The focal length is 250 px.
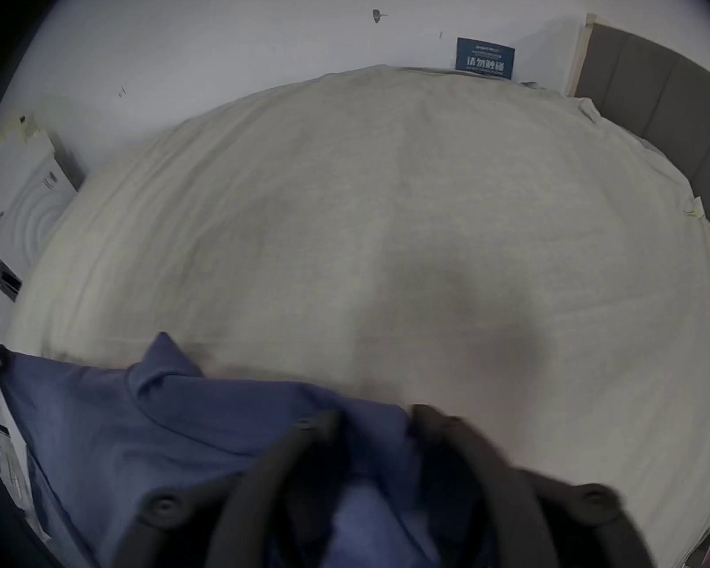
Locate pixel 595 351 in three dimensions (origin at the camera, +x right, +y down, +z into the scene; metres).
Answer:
(0.140, 0.037, 0.096)

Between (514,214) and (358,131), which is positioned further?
(358,131)

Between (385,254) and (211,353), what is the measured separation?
0.412ft

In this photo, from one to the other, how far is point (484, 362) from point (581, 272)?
0.331ft

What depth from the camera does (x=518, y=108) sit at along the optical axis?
0.283 meters

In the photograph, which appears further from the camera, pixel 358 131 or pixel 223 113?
pixel 223 113

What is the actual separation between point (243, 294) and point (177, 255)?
0.099 meters

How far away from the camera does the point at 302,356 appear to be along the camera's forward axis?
0.129m

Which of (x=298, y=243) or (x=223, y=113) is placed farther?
(x=223, y=113)

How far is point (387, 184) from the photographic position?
189 millimetres

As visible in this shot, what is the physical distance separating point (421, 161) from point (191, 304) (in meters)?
0.220

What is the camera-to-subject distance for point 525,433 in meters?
0.088

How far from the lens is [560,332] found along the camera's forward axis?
0.108 meters

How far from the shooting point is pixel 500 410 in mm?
97

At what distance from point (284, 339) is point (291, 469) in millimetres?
81

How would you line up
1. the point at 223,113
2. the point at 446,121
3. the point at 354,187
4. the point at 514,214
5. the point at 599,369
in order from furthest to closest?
the point at 223,113
the point at 446,121
the point at 354,187
the point at 514,214
the point at 599,369

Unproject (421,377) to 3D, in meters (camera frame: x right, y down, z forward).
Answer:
(0.032, 0.046, 0.113)

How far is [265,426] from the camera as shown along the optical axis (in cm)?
11.6

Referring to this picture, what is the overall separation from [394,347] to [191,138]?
22.41 inches

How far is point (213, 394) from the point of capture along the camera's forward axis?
124 millimetres

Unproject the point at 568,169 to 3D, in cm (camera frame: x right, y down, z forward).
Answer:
(21.9, -12.8, 18.1)

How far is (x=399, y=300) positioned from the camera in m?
0.136

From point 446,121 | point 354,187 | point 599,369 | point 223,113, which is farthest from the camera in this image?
point 223,113
